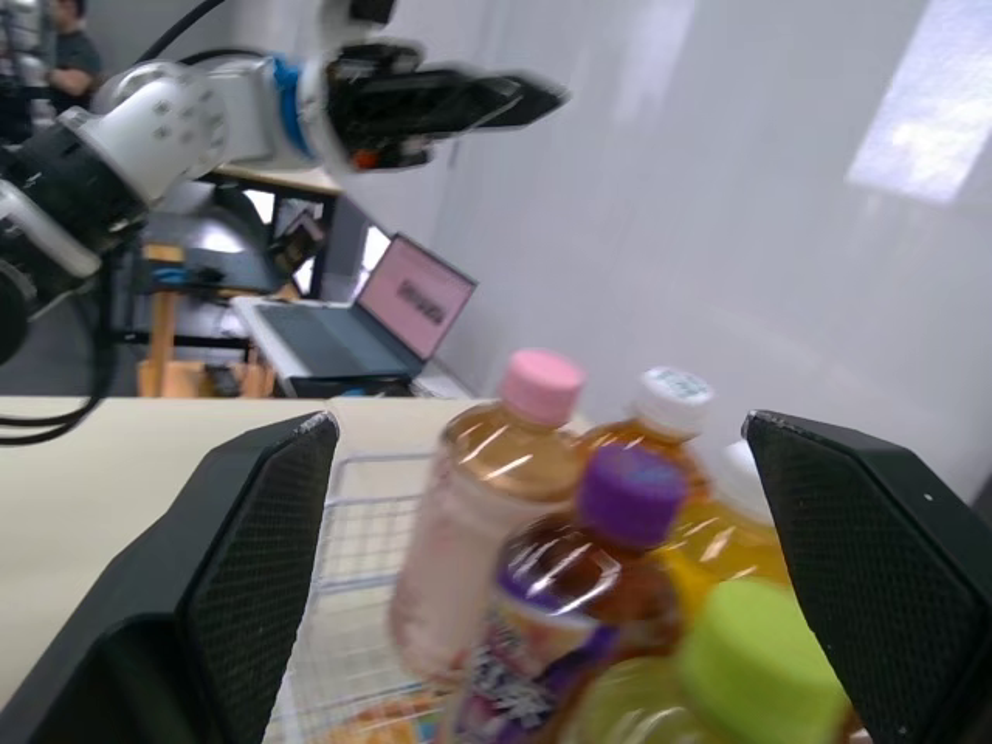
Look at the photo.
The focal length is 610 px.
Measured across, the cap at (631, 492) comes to 1.2 in.
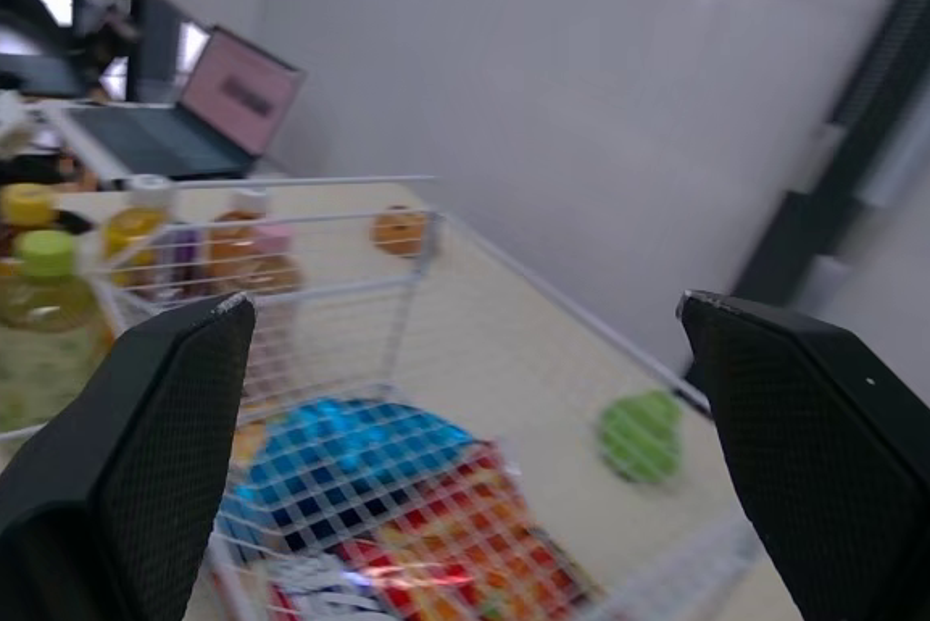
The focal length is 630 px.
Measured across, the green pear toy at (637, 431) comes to 2.6 in.
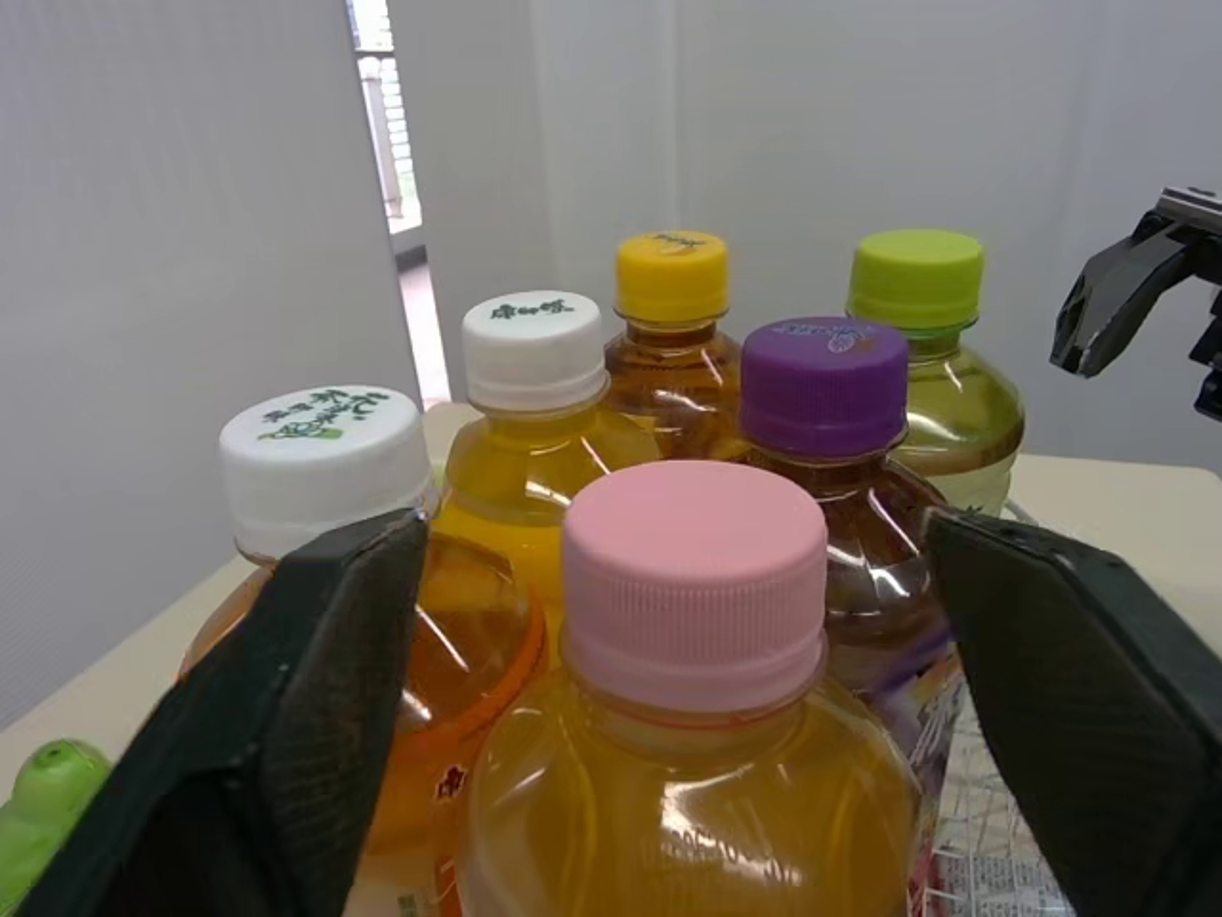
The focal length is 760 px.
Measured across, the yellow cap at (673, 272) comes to 1.1 in.
